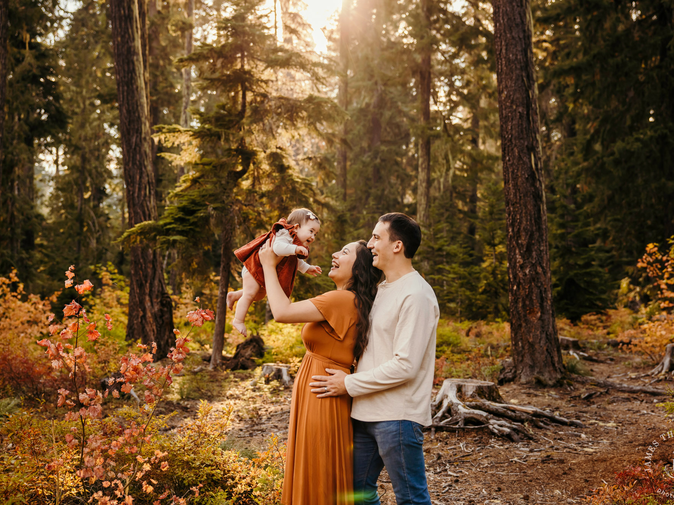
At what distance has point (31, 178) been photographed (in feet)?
53.9

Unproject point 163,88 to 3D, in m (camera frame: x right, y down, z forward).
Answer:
(-6.16, -5.85, 16.93)

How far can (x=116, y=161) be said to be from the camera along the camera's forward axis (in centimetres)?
2019

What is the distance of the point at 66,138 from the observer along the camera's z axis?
14.6 m

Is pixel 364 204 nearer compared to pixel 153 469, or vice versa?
pixel 153 469

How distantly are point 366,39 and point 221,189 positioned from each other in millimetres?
12907

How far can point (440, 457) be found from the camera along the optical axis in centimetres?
470

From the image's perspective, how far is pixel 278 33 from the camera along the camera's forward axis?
10360mm

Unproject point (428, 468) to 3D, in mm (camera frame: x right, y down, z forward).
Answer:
(865, 2033, 4463)

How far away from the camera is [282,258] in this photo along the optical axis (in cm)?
261

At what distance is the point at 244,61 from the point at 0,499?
7902 millimetres

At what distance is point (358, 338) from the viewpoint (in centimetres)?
241

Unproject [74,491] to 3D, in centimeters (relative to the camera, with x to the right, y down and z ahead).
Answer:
(-155, 141, 281)

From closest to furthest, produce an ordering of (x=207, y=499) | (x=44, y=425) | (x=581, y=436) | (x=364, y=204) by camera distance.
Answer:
(x=207, y=499) → (x=44, y=425) → (x=581, y=436) → (x=364, y=204)

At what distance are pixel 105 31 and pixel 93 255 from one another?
8.35m

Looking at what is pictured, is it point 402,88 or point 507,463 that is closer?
point 507,463

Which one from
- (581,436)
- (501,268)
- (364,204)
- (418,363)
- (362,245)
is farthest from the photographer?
(364,204)

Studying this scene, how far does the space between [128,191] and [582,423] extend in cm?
825

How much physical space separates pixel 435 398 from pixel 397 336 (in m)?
4.10

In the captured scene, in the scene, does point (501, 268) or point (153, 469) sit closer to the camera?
point (153, 469)

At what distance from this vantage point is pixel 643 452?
4125 millimetres

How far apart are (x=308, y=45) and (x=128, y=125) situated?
4.44m

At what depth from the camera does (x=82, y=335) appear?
2939 mm
